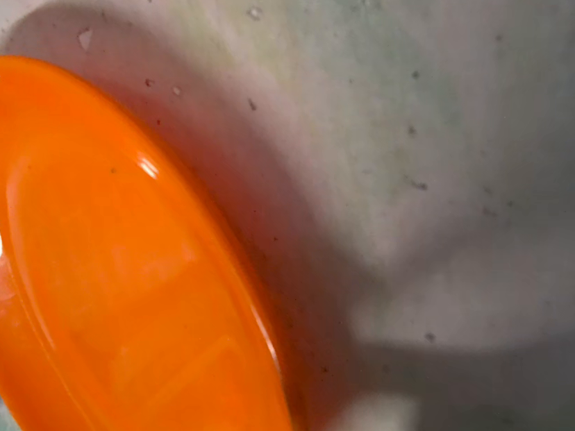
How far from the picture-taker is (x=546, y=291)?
7.5 centimetres

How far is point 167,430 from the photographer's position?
14.9 centimetres

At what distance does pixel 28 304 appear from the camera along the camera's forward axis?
165 mm

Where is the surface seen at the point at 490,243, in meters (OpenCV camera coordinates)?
(0.034, 0.004, 0.078)

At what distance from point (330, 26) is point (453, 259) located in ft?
0.14

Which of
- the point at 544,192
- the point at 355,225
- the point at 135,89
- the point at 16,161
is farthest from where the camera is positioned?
the point at 16,161

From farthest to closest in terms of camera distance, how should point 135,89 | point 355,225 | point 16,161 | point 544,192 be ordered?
point 16,161 > point 135,89 > point 355,225 > point 544,192

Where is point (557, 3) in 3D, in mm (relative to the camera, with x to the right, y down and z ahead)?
(37, -27, 61)

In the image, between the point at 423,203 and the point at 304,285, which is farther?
the point at 304,285

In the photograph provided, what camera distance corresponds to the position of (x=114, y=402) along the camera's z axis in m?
0.16

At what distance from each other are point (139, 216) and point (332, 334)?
2.11 inches

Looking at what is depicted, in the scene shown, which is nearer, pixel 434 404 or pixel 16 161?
pixel 434 404

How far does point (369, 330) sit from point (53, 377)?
0.13 meters

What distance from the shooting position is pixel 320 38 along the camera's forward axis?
3.22 inches

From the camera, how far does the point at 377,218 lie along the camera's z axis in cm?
8.8

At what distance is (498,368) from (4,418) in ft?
0.85

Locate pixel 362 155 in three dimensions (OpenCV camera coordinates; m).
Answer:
(0.014, -0.010, 0.085)

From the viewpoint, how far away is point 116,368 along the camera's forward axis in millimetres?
152

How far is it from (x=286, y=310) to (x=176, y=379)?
0.152ft

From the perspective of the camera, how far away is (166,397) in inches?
5.60

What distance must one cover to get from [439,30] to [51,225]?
0.12 m

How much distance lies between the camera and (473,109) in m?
0.07

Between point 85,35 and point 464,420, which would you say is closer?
point 464,420
